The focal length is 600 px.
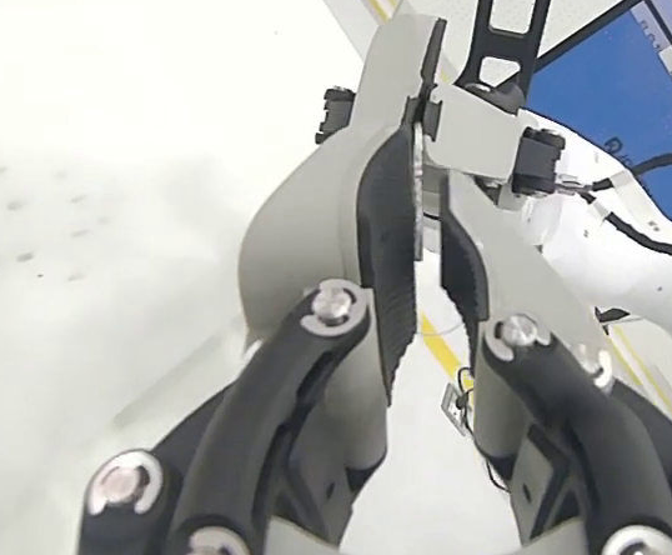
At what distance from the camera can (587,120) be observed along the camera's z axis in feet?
10.042

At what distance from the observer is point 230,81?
452mm

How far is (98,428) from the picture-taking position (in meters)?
0.276

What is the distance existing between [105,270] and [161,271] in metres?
0.033

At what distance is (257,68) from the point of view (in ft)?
1.610

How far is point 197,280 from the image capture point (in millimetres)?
350

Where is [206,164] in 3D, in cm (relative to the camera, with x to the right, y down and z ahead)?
(-8.3, -7.3, 39.4)

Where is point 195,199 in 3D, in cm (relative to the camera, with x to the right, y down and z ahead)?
(-8.4, -4.7, 37.3)

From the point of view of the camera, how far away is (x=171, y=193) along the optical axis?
1.184 feet

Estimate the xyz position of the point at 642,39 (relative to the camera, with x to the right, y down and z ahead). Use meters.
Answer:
(1.569, -1.214, 2.747)

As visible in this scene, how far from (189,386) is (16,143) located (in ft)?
0.463

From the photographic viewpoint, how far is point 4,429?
9.77 inches

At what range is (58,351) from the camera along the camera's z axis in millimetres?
274

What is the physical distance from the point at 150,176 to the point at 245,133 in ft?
0.350

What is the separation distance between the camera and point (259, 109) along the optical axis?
1.540ft
